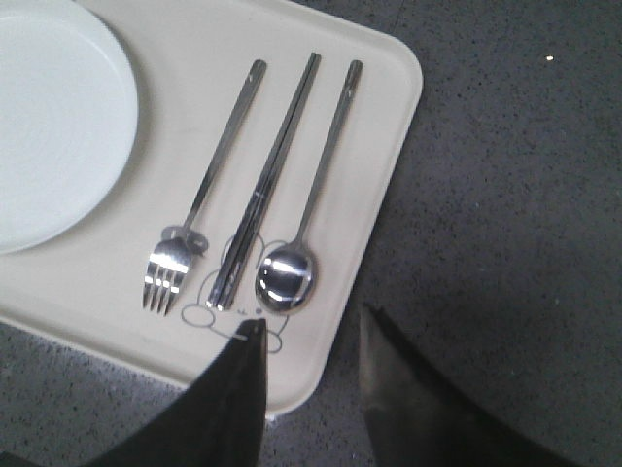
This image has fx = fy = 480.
Looking at this photo directly, which side of the picture is the white plate at x=68, y=87 on, right or left?
Left
The tray at x=70, y=289 would fall on which page of a book spread, right or left, if the image is printed mirrored?
Right
Sliding the tray at x=70, y=289 straight sideways out of the frame, which way is the shorter trip, right or left?
Left
If you covered the right half of this photo with your hand, would most of the white plate at x=68, y=87 still be visible?
Yes
